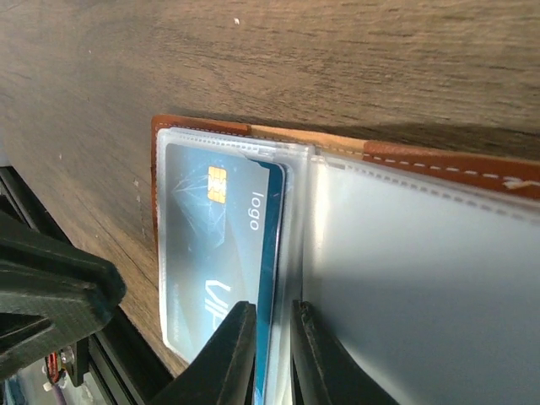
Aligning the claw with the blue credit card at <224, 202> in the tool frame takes 16 millimeters to the left and 28 millimeters up.
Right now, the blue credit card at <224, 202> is 38 millimeters from the gripper tips.
